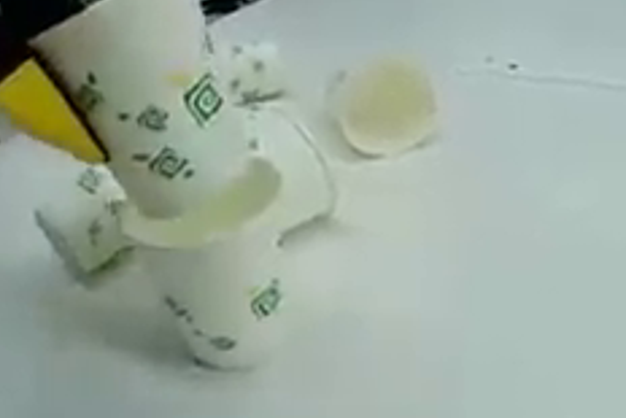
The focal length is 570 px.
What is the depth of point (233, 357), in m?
0.26
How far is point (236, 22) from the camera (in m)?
0.91
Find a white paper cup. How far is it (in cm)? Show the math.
Pixel: (76, 219)
Endpoints: (63, 187), (115, 256)
Size in pixels = sqrt((115 - 63)**2 + (256 - 187)**2) = 86 px
Physical size ~ 5.4 cm
Depth = focal length * physical size / size in pixels = 570 * 5.4 / 86 = 35.8 cm
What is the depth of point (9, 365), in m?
0.29
